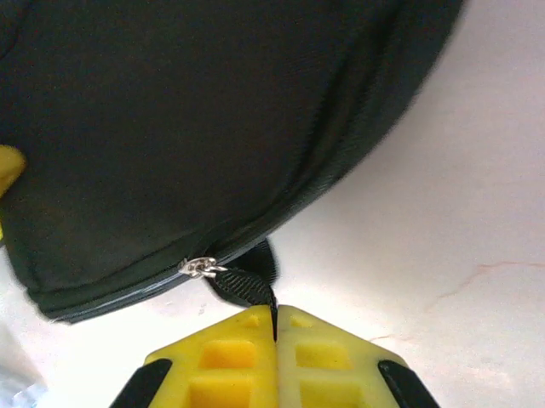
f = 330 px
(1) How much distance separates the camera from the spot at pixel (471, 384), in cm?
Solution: 14.3
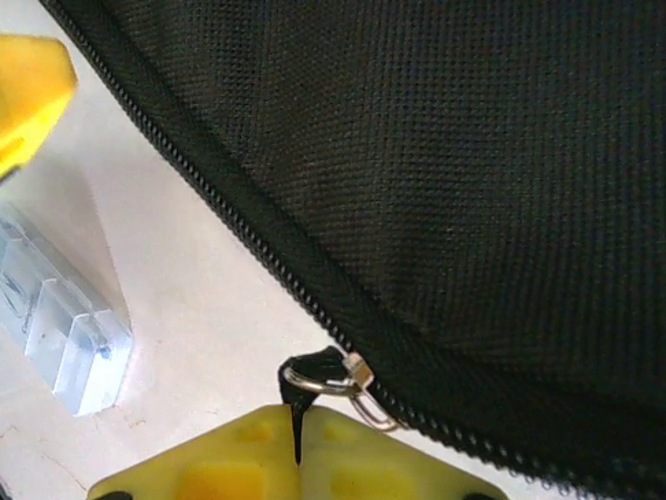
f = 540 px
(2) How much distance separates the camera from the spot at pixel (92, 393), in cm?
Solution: 22.1
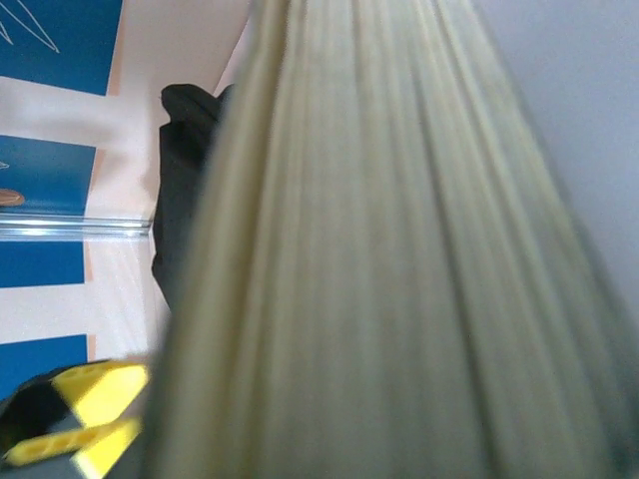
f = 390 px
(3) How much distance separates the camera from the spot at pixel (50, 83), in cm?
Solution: 53.0
